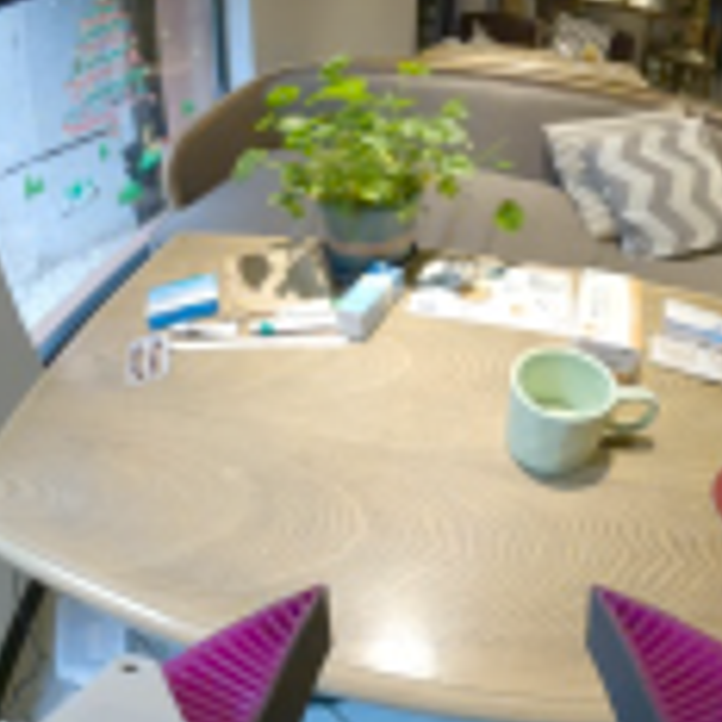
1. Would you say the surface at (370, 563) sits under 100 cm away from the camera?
yes
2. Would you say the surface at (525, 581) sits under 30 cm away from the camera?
no
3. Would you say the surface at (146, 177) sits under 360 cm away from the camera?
yes
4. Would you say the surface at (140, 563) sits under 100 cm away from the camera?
yes
